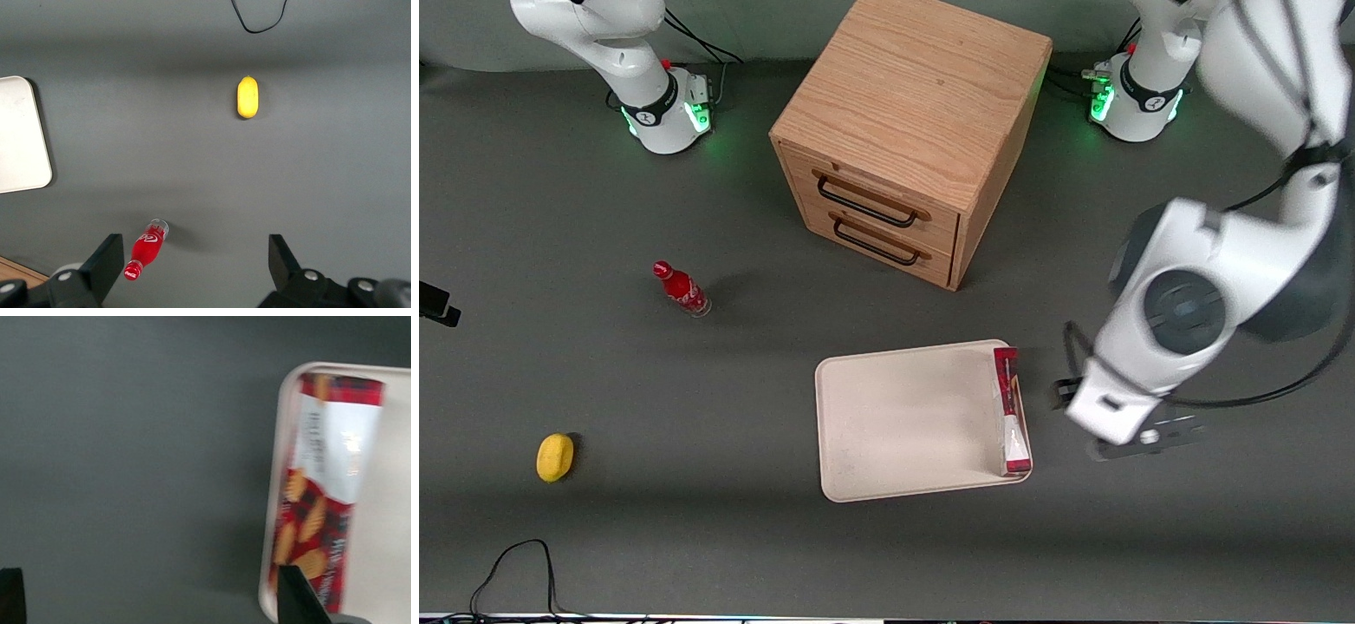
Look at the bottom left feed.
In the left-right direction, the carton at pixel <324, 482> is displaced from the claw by 13.7 cm right.
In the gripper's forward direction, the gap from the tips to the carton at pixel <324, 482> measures 20.3 cm.
